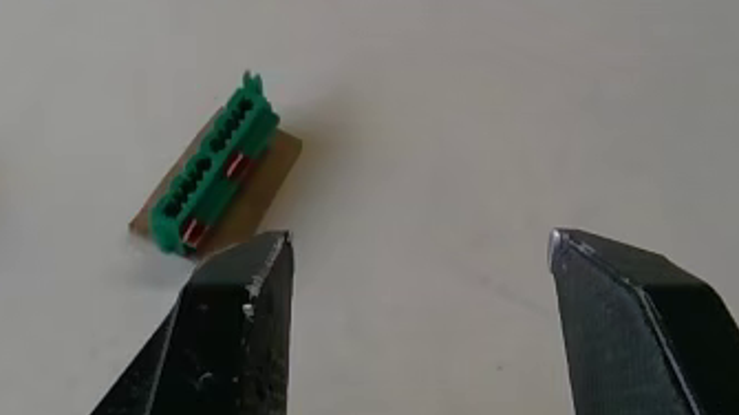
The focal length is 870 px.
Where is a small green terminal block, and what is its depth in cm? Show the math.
Pixel: (237, 140)
Edges: (161, 248), (266, 98)
Apparent span = sqrt((266 - 161)^2 + (248 - 98)^2) = 183 px
Real span: about 4.6 cm
Depth = focal length * real span / apparent span = 870 * 4.6 / 183 = 21.9 cm
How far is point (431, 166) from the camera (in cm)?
22.5
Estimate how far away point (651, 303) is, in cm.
7.4
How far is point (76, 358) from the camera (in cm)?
19.4
